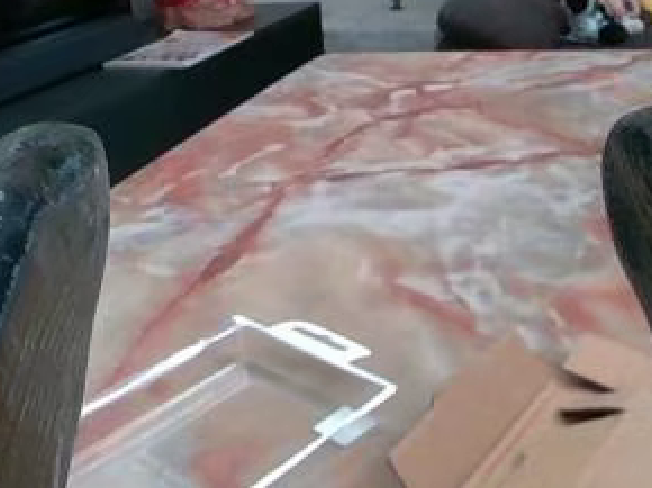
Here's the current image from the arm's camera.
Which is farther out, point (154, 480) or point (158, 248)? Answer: Point (158, 248)
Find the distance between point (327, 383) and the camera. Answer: 16.1 inches
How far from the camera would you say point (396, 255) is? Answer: 20.7 inches
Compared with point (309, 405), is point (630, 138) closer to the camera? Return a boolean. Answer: True
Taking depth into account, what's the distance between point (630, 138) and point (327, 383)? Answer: 12.6 inches
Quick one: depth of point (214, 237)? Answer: 22.5 inches
